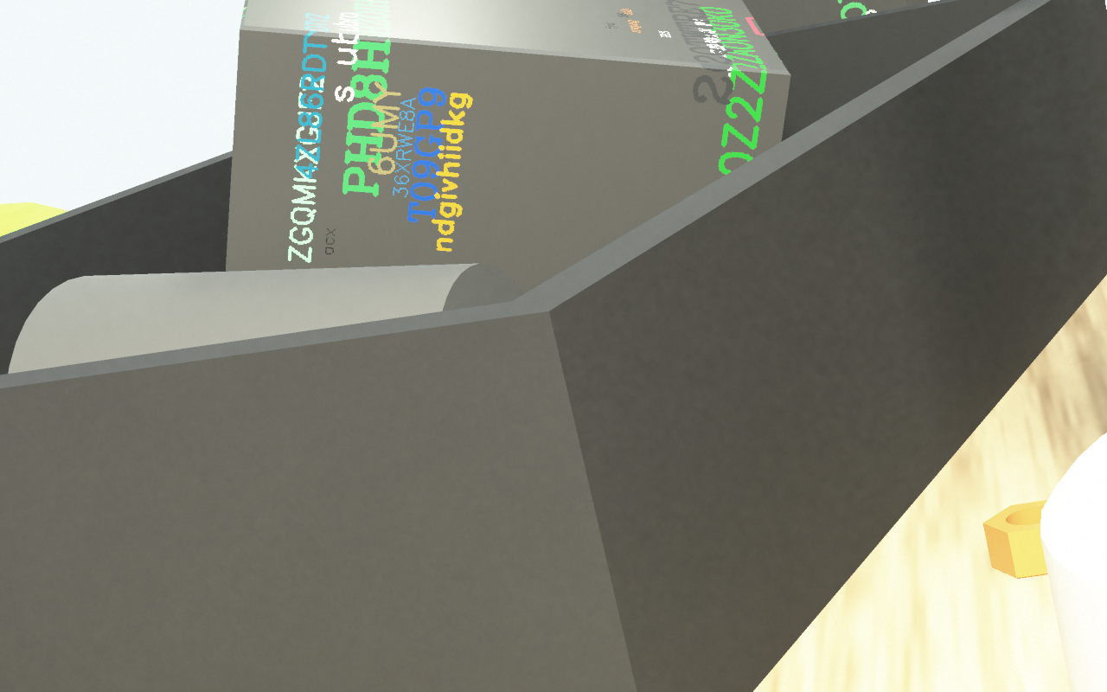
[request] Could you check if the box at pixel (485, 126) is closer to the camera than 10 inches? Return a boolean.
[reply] false
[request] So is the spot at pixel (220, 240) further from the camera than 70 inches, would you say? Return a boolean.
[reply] false
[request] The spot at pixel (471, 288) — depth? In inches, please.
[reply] The spot at pixel (471, 288) appears at a camera distance of 19.0 inches.
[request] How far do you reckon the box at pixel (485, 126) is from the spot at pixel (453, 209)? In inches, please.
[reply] The Euclidean distance from the box at pixel (485, 126) to the spot at pixel (453, 209) measures 0.8 inches.
